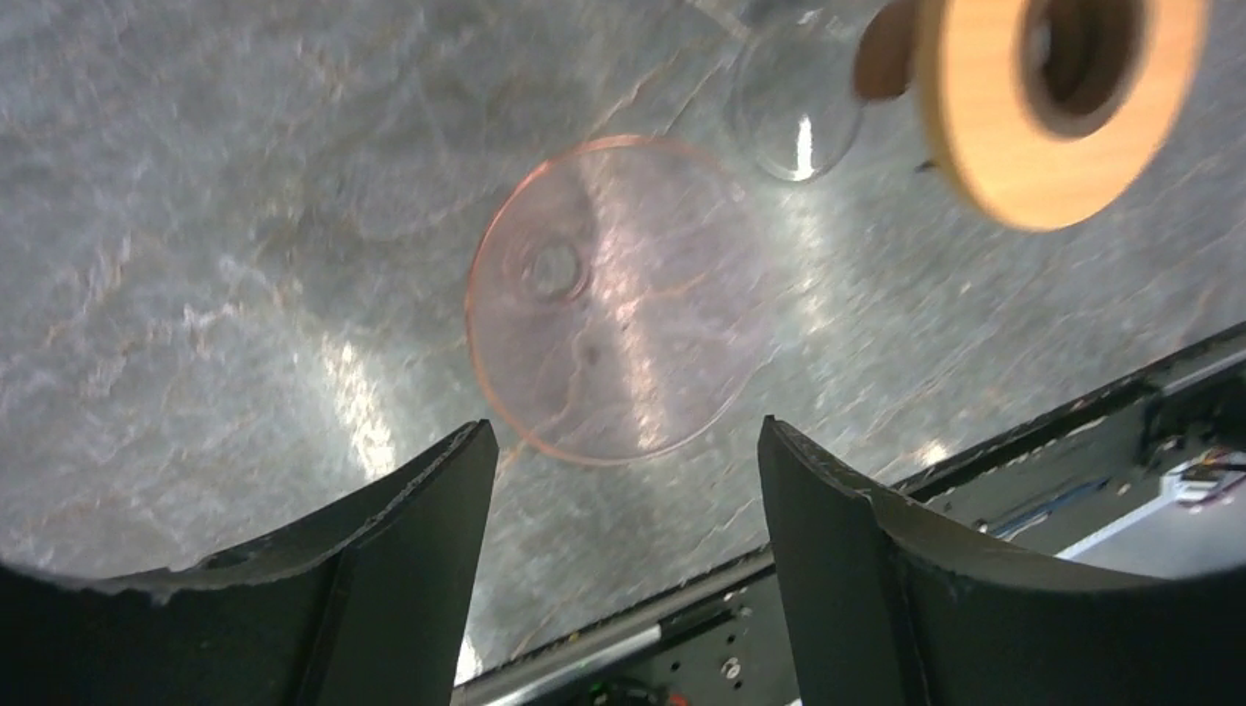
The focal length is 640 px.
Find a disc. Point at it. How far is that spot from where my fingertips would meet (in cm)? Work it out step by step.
Where the fingertips would meet: pixel (625, 434), depth ≈ 14.9 cm
Disc: pixel (620, 341), depth ≈ 32.9 cm
Forward = object depth - fingertip depth = 32.9 - 14.9 = 18.0 cm
Right of the fingertips ≈ -0.5 cm
Down from the fingertips ≈ -2.5 cm
Straight-line distance = √(forward² + right² + down²) = √(18.0² + (-0.5)² + (-2.5)²) = 18.2 cm
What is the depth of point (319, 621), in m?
0.066
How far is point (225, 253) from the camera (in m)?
0.251
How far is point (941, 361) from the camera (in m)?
0.426
